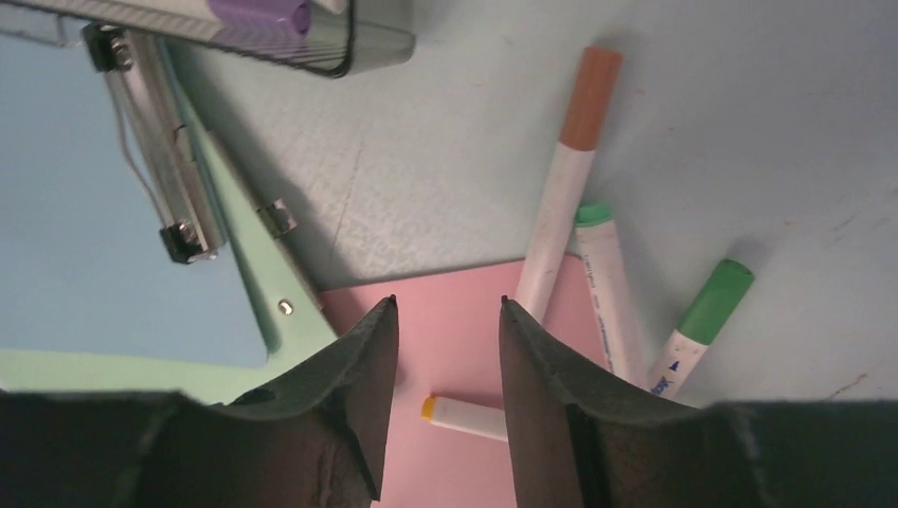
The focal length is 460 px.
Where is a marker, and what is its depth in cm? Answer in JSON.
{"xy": [728, 285], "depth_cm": 15.4}
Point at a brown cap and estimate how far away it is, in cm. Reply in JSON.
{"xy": [599, 64], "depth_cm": 13.6}
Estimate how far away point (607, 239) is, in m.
0.157
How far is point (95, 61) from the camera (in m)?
0.174
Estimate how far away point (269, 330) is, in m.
0.219
